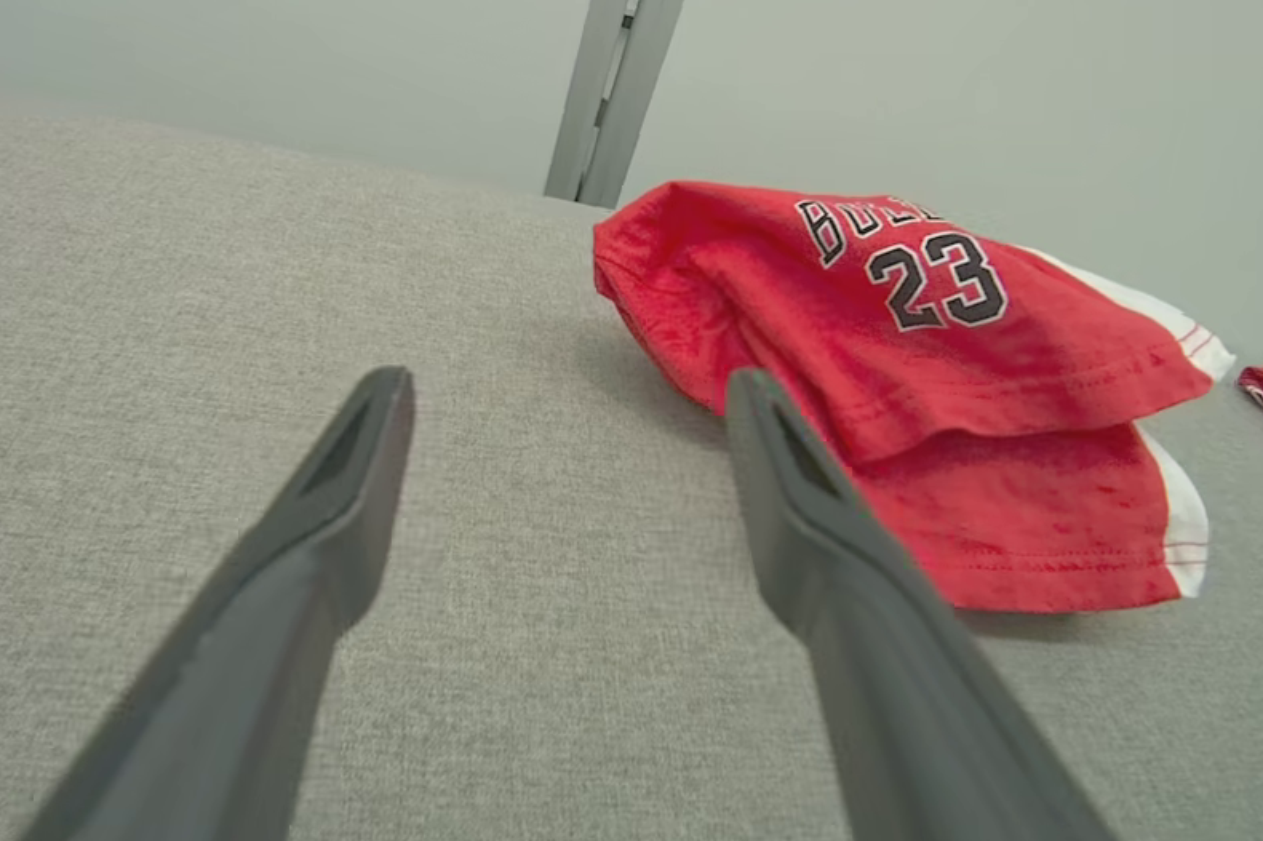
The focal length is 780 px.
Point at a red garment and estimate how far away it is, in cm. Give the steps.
Location: (968, 358)
Opposite edges: (596, 276), (1201, 506)
Apparent size = √((1201 − 596)² + (506 − 276)²) = 647 px
Physical size ≈ 20.7 cm
Distance = focal length × physical size / apparent size = 780 × 20.7 / 647 = 25.0 cm
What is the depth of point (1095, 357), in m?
0.22
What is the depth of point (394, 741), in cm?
17.9
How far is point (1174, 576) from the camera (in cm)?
23.4
